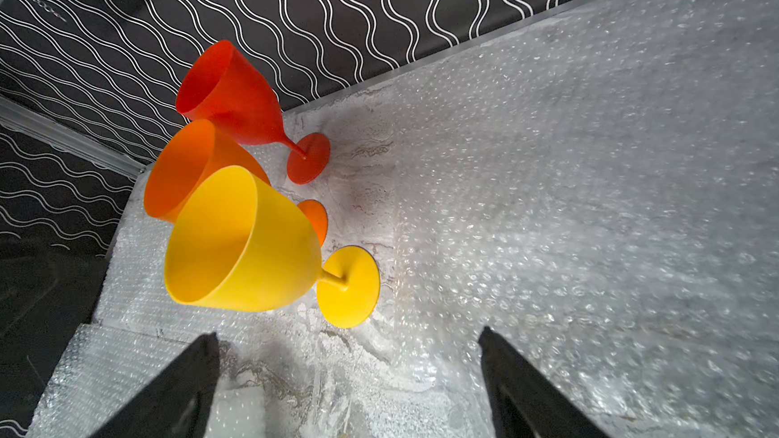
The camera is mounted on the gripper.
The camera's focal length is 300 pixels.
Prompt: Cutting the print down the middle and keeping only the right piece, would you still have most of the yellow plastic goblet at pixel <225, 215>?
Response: no

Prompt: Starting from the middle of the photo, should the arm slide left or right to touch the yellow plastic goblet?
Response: left

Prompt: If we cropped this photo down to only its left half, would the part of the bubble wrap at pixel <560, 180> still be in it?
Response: no

